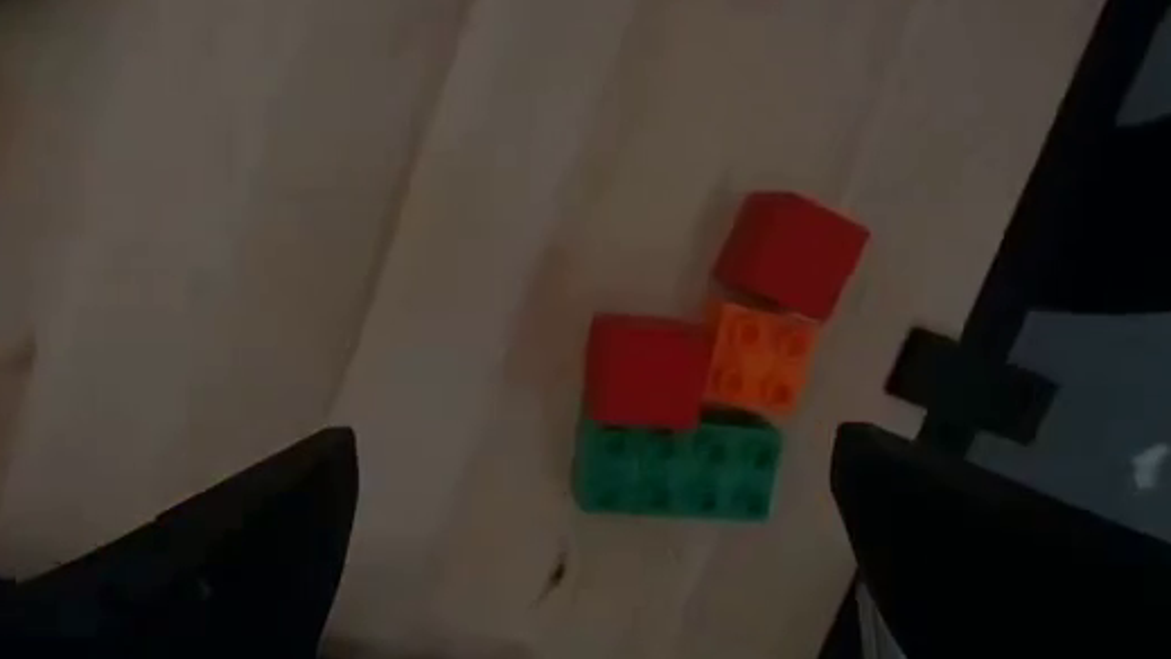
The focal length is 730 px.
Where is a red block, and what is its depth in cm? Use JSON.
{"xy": [793, 244], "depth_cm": 21.5}
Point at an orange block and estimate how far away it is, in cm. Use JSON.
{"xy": [763, 339], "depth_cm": 22.3}
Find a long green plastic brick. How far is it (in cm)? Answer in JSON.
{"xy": [698, 475], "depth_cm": 23.2}
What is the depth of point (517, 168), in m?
0.23
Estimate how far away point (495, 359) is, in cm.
24.0
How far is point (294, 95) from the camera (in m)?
0.22
